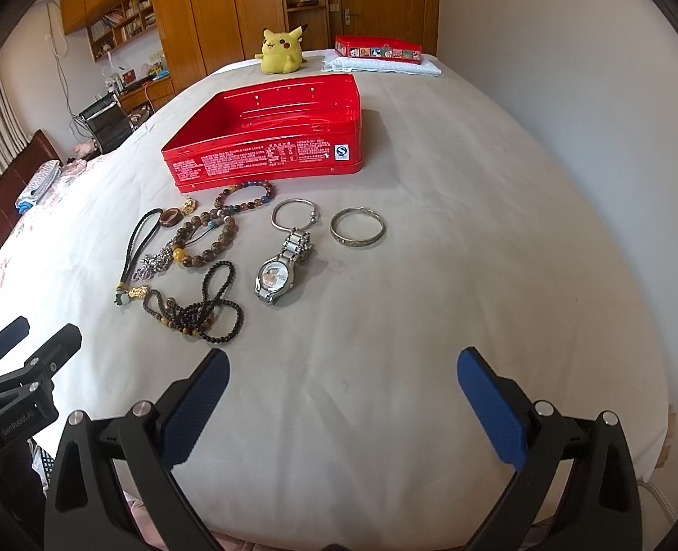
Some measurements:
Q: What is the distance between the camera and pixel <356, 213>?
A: 26.4 cm.
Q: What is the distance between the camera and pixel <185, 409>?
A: 6.9 cm.
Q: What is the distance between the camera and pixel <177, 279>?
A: 22.9 cm.
